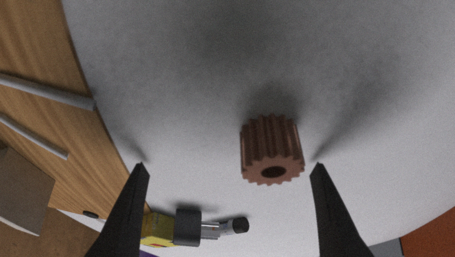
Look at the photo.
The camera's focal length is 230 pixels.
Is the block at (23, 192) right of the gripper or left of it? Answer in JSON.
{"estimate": "left"}
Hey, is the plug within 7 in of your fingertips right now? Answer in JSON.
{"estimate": true}
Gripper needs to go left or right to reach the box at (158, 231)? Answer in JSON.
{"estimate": "left"}
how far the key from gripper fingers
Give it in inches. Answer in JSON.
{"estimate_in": 8.4}
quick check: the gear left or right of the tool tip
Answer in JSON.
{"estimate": "right"}
